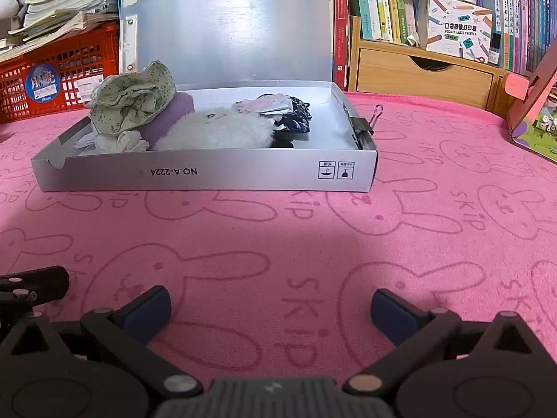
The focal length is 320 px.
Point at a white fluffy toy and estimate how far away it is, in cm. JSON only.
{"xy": [218, 130], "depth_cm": 24.2}
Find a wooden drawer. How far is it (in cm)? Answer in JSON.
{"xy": [420, 73], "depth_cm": 41.8}
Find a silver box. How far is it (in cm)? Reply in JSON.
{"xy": [205, 175], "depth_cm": 23.3}
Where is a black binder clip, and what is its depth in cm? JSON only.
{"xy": [365, 124], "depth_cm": 26.1}
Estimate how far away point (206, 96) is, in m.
0.401
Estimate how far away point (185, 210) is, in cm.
22.2
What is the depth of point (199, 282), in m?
0.170
